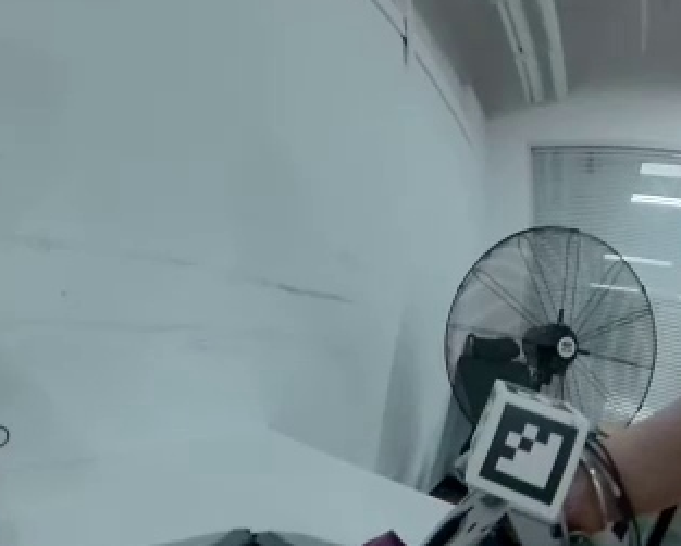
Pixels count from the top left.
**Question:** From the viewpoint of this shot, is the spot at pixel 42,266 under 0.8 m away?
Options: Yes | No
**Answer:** Yes

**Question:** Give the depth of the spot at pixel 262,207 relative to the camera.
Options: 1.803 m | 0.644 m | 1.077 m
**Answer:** 0.644 m

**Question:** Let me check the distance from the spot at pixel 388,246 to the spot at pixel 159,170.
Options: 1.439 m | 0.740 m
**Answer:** 0.740 m

